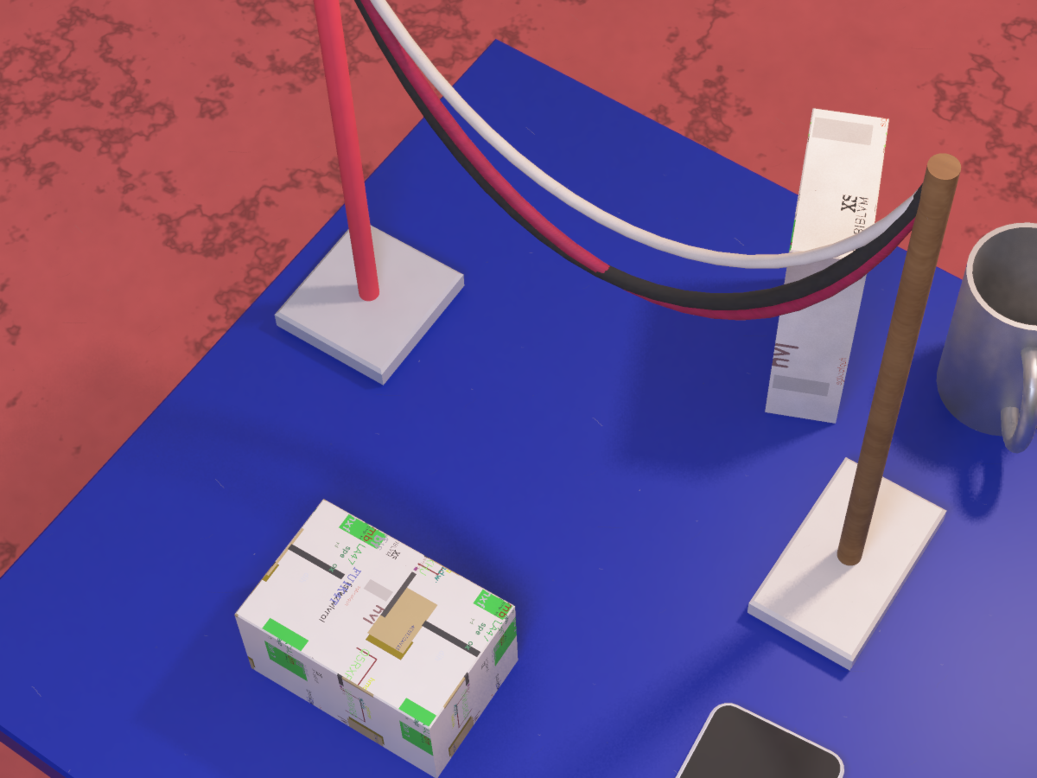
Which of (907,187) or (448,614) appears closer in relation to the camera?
(448,614)

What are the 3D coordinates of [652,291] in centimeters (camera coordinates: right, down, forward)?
(6.5, -4.7, 100.5)

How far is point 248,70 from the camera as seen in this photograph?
2094 millimetres

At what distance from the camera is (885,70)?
6.807ft

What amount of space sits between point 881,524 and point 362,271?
32.1 cm

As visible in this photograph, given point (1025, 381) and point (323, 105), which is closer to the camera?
point (1025, 381)

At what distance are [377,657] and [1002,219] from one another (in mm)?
1137

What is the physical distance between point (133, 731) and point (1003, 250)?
52.7cm

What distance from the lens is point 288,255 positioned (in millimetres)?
1969

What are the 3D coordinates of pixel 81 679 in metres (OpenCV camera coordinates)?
(-0.230, 0.152, 1.082)

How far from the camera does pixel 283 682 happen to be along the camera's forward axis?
1070 mm

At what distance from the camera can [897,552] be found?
3.588 ft

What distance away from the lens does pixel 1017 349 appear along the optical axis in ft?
3.527

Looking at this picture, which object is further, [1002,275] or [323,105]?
[323,105]

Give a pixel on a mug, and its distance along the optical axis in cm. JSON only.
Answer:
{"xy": [993, 343], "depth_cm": 108.0}

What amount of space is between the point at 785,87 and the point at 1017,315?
94.2 cm

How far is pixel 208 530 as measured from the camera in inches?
44.38

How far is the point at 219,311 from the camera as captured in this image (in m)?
1.937
